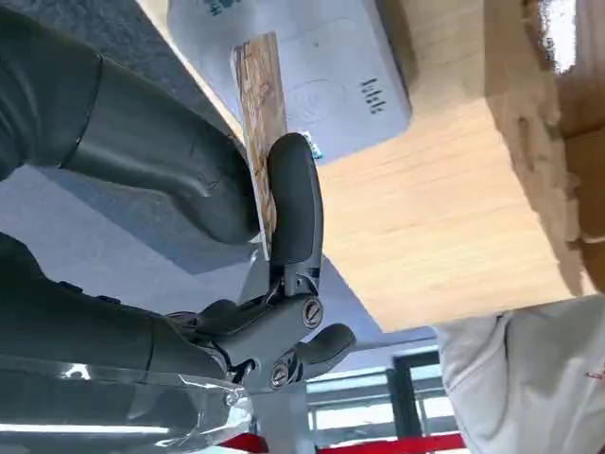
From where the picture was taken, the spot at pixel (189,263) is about 188.6 cm away.
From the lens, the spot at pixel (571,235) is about 16.5 cm away.
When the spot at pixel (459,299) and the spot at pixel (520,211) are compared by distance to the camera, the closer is the spot at pixel (520,211).
